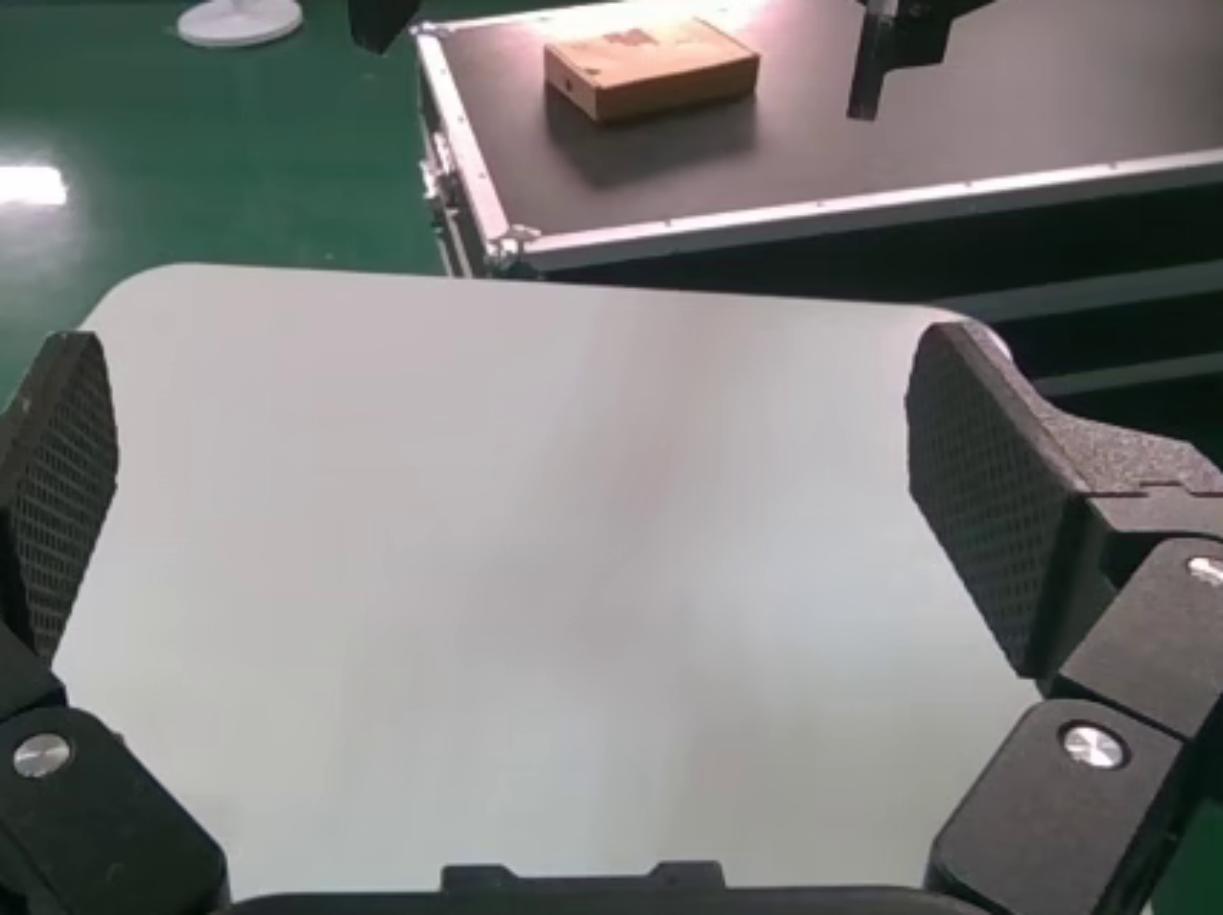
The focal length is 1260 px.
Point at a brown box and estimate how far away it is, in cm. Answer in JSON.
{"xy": [634, 73], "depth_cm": 161.4}
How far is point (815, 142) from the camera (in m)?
1.520
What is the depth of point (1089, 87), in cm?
163.2
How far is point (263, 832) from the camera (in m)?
0.518
